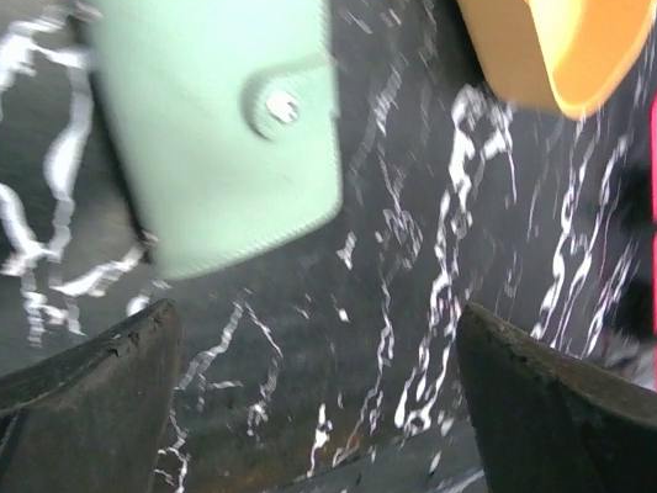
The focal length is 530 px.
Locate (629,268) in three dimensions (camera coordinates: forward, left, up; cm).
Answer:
(49.2, -27.8, -2.0)

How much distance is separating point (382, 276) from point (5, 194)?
0.578 ft

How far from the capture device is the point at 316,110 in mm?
191

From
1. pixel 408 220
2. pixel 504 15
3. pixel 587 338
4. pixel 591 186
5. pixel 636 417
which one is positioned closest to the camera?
pixel 636 417

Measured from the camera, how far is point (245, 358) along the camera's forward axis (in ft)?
0.78

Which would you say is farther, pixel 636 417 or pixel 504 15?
pixel 504 15

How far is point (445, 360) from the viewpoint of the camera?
1.132 feet

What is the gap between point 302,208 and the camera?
0.672 feet

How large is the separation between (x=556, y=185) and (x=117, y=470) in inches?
13.20

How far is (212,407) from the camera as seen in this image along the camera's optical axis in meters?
0.24

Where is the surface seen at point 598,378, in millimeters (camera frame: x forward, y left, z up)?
(90, -46, -22)

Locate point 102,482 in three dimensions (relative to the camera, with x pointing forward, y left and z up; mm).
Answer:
(93, 40, -41)

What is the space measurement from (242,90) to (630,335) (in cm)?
52.1

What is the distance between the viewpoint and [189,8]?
6.01 inches

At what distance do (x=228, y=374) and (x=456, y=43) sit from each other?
7.41 inches

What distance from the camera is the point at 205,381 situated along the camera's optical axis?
229mm

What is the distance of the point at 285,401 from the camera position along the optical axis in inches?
10.40

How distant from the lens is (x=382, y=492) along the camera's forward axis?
35.2 cm

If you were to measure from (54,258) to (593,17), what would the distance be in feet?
0.97

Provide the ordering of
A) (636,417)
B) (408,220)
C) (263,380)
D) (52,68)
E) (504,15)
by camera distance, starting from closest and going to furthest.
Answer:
(636,417) < (52,68) < (504,15) < (263,380) < (408,220)

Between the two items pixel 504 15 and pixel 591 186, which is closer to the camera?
pixel 504 15

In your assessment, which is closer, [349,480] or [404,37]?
[404,37]

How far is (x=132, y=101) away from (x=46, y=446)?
112 mm
